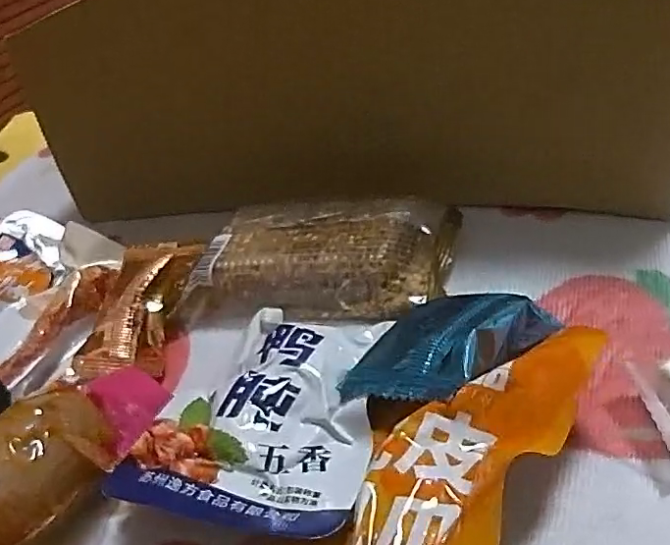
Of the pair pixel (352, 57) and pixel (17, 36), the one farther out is pixel (17, 36).
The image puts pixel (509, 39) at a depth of 193 mm.
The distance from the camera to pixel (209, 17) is 226 mm.
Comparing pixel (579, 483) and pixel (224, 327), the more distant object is pixel (224, 327).
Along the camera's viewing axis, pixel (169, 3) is 226 mm out.
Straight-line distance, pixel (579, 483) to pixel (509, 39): 147 mm.
